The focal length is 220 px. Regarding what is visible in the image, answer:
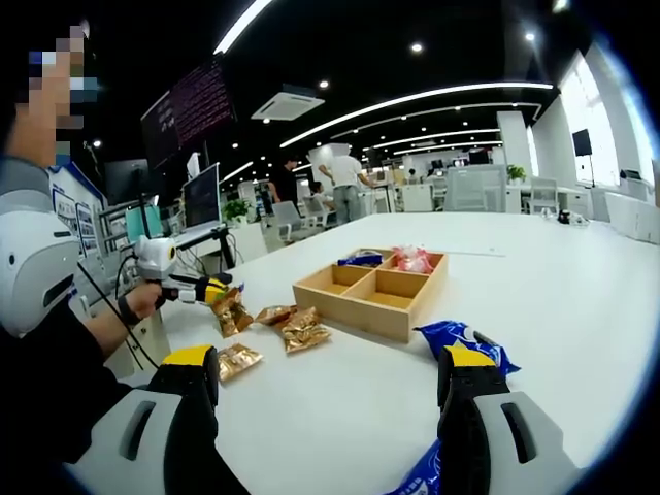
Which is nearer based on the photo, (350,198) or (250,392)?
(250,392)

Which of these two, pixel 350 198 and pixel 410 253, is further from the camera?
pixel 350 198

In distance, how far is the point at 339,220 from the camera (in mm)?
3337

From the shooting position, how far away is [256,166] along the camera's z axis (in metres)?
5.156

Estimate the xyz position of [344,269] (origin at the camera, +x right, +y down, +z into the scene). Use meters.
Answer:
(0.031, 0.035, 0.411)

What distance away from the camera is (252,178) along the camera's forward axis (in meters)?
5.274

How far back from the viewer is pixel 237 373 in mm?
227

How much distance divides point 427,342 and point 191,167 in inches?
159.66

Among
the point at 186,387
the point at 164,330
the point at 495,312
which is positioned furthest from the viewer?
the point at 164,330

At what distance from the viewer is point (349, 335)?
277mm

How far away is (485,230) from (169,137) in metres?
1.313

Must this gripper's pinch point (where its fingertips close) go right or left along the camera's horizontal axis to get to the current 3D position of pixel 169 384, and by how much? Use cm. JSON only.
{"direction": "left", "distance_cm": 7.5}

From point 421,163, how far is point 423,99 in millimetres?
1902

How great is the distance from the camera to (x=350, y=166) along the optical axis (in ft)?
10.076

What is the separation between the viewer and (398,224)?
90.7 cm

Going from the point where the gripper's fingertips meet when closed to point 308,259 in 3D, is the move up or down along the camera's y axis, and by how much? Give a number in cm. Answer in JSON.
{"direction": "up", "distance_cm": 3.1}

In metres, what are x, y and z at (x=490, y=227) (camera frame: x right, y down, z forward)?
(0.575, -0.085, 0.614)

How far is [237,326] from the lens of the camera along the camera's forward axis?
0.323 metres

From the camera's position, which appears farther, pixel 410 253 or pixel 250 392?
pixel 410 253

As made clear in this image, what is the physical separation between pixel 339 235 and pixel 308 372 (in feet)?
2.312

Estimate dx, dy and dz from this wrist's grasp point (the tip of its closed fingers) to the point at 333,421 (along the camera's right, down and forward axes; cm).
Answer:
(-0.7, 9.8, 2.5)

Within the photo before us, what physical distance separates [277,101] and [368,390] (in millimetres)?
3517

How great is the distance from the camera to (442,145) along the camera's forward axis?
16.367 feet

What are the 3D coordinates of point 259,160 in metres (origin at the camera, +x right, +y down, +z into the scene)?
(-1.788, -2.359, 5.090)

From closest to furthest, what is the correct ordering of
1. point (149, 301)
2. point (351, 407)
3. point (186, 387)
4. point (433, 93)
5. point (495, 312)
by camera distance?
point (186, 387) < point (351, 407) < point (495, 312) < point (149, 301) < point (433, 93)

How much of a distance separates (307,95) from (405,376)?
140.42 inches

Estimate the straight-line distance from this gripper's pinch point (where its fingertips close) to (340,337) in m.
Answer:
0.161
